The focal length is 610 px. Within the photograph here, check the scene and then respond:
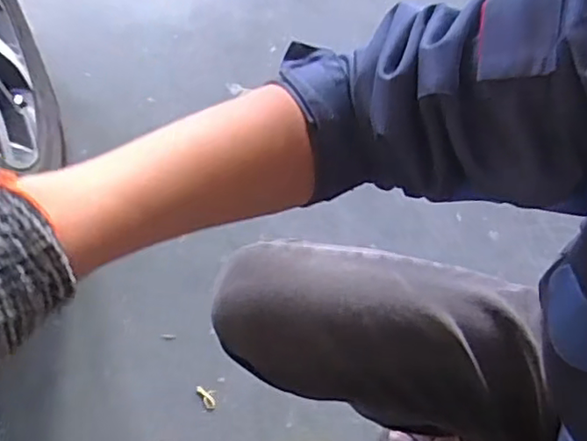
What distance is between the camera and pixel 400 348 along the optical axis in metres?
0.520

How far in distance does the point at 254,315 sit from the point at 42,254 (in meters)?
0.263

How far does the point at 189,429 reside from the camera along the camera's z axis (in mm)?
864

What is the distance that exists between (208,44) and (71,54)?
247mm

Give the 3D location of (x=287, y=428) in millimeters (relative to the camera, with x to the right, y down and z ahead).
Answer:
(-8, 294, 855)

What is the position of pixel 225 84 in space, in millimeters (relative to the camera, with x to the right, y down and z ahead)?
(-123, -246, 1129)

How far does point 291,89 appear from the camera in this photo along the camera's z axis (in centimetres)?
37.6

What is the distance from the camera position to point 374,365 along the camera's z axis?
1.708 ft

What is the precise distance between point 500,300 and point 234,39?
781mm

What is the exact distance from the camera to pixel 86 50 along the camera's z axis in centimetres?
115.3

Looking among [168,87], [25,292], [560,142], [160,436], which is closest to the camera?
[25,292]

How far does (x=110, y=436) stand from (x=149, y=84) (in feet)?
1.985

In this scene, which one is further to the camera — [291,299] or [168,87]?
[168,87]

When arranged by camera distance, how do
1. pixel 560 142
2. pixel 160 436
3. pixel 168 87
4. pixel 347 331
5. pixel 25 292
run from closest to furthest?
1. pixel 25 292
2. pixel 560 142
3. pixel 347 331
4. pixel 160 436
5. pixel 168 87

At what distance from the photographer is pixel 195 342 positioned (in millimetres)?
915

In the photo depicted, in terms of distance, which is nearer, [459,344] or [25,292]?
[25,292]

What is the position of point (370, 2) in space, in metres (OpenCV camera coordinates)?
(0.155, -0.433, 1.211)

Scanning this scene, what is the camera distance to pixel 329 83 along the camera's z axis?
38.2 centimetres

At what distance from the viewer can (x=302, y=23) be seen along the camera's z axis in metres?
1.179

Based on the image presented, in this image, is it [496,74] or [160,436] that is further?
[160,436]

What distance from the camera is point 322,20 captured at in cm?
118.8

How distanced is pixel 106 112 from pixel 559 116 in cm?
95.5

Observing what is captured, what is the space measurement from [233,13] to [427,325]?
843 mm
